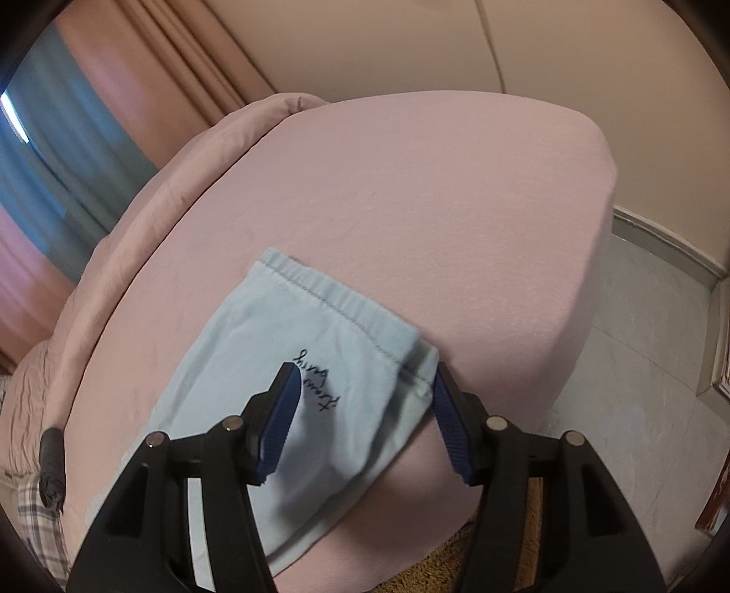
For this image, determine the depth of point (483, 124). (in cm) The camera is 19.3 centimeters from point (483, 124).
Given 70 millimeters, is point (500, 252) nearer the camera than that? no
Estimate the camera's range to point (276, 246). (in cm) It's roughly 21.5 centimeters from the lens.
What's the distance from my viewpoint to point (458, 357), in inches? Point (458, 357) sits about 4.3 inches away.
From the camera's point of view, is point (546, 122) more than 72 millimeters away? yes
